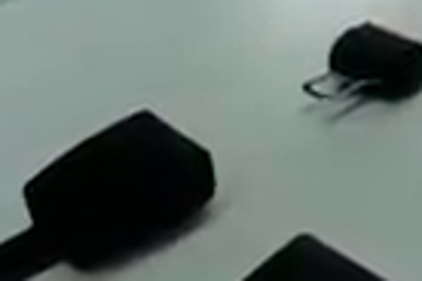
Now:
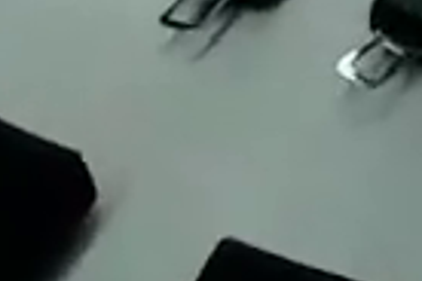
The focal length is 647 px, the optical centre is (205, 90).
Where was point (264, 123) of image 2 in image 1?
[364, 181]
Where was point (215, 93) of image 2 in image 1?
[331, 150]
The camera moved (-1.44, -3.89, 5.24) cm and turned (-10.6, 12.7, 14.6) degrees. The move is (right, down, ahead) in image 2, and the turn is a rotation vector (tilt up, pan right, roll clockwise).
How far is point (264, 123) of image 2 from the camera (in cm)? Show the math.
Match in image 1: (364, 181)
Lens distortion: too large to triangulate
Depth: about 26.4 cm
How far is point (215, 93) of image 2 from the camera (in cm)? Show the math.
Match in image 1: (331, 150)
Lens distortion: small
Without the rotation = (331, 150) rotated by (10.6, -12.7, -14.6) degrees = (183, 16)
Shift in y = 16 - 93 = -77 px
Pixels from centre = 16 - 90 = -74 px
Depth = (focal length * move down - pixels from centre * move ahead) / shift = (647 * (-3.89) - (-74) * 5.24) / (-77) = (-2516.83 - (-387.76)) / (-77) = -2129.07 / (-77) = 27.7 cm
